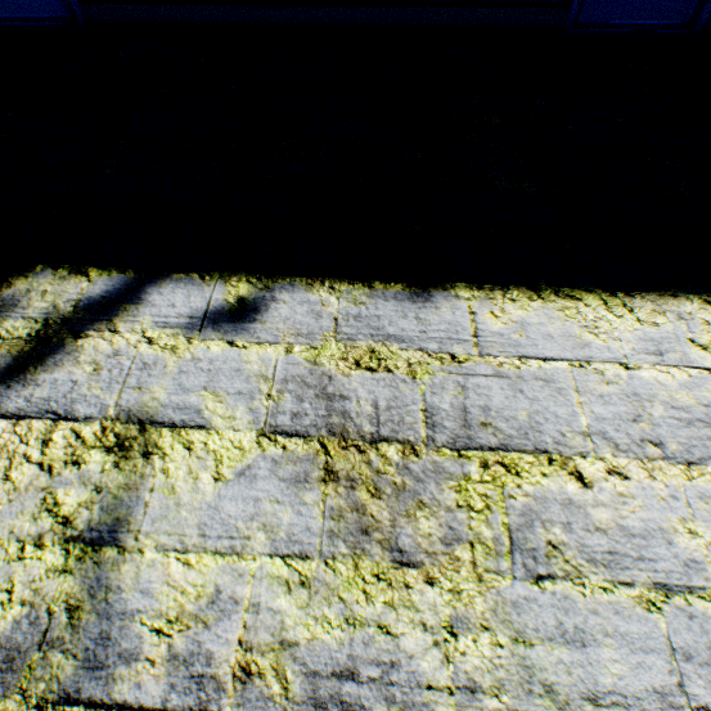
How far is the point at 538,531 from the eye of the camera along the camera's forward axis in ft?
4.37

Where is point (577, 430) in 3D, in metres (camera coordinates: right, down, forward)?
(0.78, 0.26, 1.51)

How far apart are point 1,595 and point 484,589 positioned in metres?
1.41

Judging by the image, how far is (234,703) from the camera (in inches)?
42.8

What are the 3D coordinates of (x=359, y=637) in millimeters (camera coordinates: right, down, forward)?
(7, 773, 1172)

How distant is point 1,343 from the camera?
5.36 feet

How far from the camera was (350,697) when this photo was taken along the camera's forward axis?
111 centimetres

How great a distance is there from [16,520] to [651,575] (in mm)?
1958

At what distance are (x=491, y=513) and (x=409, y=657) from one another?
1.54 ft

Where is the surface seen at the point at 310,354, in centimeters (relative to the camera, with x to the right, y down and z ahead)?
(-18, -1, 165)

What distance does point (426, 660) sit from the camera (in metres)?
1.15

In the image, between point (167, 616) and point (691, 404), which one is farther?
point (691, 404)

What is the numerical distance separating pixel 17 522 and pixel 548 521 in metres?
1.69

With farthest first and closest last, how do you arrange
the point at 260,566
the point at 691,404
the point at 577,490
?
the point at 691,404 > the point at 577,490 > the point at 260,566

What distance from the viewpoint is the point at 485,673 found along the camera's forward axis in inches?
45.0

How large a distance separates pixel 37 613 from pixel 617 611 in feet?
5.40

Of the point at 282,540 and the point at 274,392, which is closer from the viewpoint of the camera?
the point at 282,540

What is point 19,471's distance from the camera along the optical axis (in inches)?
54.0

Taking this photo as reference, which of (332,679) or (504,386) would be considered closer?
(332,679)

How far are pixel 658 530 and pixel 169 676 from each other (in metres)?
1.49

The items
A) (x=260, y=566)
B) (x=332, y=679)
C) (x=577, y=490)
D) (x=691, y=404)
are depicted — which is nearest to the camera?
(x=332, y=679)

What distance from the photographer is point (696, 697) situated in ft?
3.73

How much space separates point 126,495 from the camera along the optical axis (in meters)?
1.34
